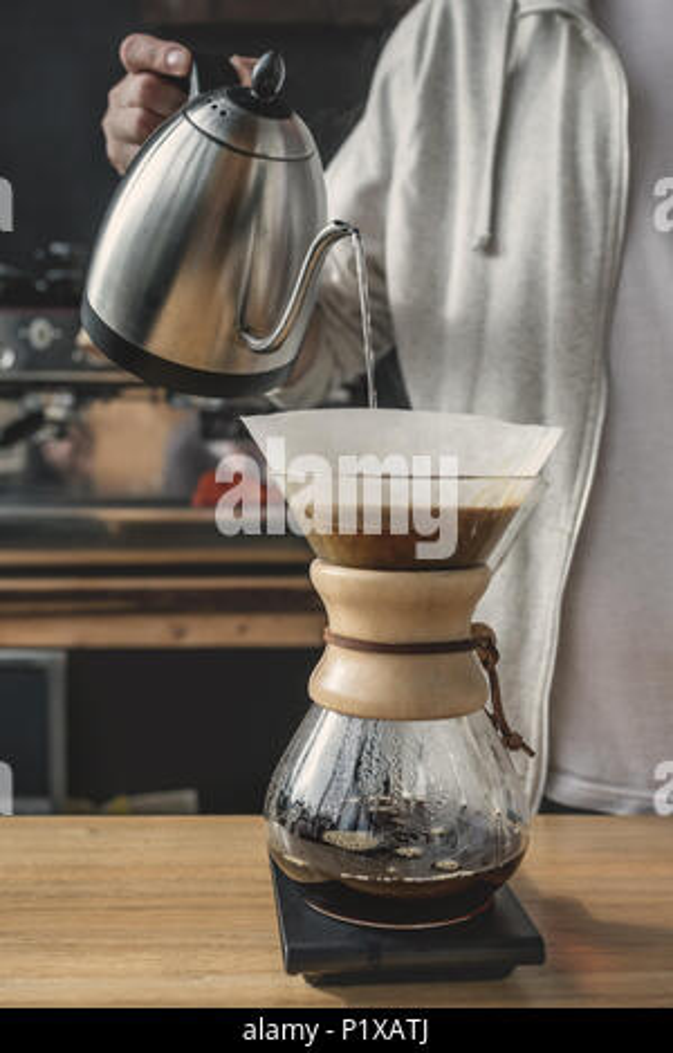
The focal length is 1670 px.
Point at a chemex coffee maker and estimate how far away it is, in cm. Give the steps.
Pixel: (402, 697)
Edge pixels: (402, 414), (402, 971)
Apparent size = 971 − 414 = 557 px
Physical size ≈ 26.4 cm
Depth = focal length × physical size ÷ apparent size = 1670 × 26.4 ÷ 557 = 79.2 cm
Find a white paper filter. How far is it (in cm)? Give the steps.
Pixel: (407, 438)
Edge pixels: (245, 425), (552, 447)
Apparent size = √((552 − 245)² + (447 − 425)²) = 308 px
Physical size ≈ 15.4 cm
Depth = focal length × physical size ÷ apparent size = 1670 × 15.4 ÷ 308 = 83.5 cm
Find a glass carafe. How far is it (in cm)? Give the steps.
Pixel: (398, 818)
Edge pixels: (265, 807), (526, 827)
Apparent size = √((526 − 265)² + (827 − 807)²) = 262 px
Physical size ≈ 12.5 cm
Depth = focal length × physical size ÷ apparent size = 1670 × 12.5 ÷ 262 = 79.7 cm
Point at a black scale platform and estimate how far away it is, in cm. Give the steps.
Pixel: (404, 948)
Edge pixels: (281, 939), (544, 948)
Apparent size = √((544 − 281)² + (948 − 939)²) = 263 px
Physical size ≈ 12.1 cm
Depth = focal length × physical size ÷ apparent size = 1670 × 12.1 ÷ 263 = 76.8 cm
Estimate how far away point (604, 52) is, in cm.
113.4
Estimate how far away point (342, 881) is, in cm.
78.1
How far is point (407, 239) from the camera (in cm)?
121.8
